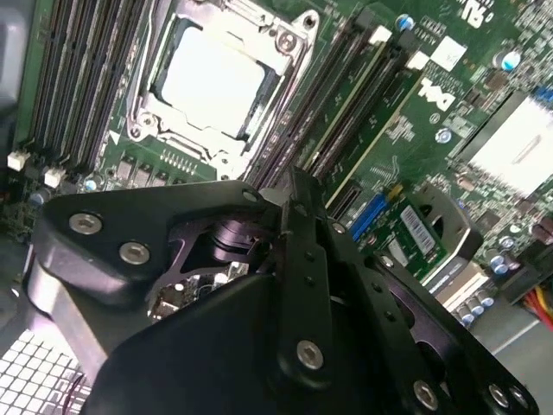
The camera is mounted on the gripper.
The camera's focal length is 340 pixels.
**What's the z-distance of the surface at <499, 340> from the camera? In cm, please. No need to be exact.**
23 centimeters from the camera.

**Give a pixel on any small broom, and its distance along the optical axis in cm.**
This photo doesn't show any small broom.

**Do you have the silver processor chip in sight? True or false?**
True.

